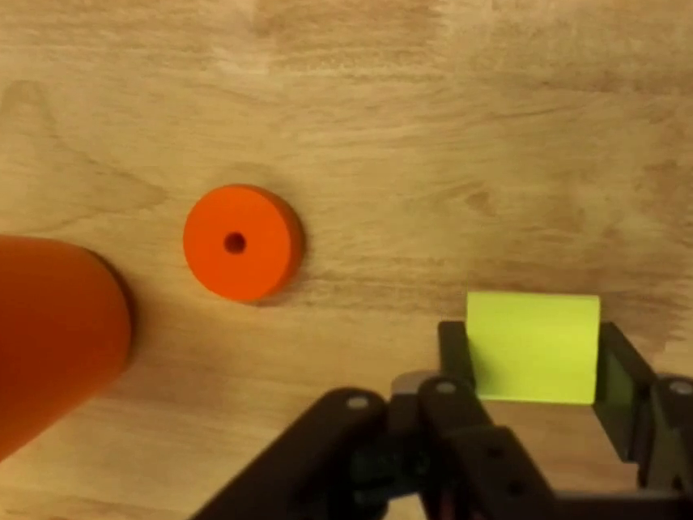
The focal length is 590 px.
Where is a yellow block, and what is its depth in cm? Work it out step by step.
Position in the image: (533, 330)
Opposite edges: (469, 345), (597, 350)
Span in the image = √((597 − 469)² + (350 − 345)²) = 128 px
Physical span ≈ 3.3 cm
Depth = focal length × physical span ÷ span in the image = 590 × 3.3 ÷ 128 = 15.2 cm
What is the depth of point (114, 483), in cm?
21.6
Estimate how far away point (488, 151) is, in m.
0.180
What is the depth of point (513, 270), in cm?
18.5
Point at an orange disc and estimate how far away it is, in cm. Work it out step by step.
Position in the image: (241, 237)
Opposite edges: (183, 242), (303, 242)
Span in the image = 303 − 183 = 120 px
Physical span ≈ 3.8 cm
Depth = focal length × physical span ÷ span in the image = 590 × 3.8 ÷ 120 = 18.7 cm
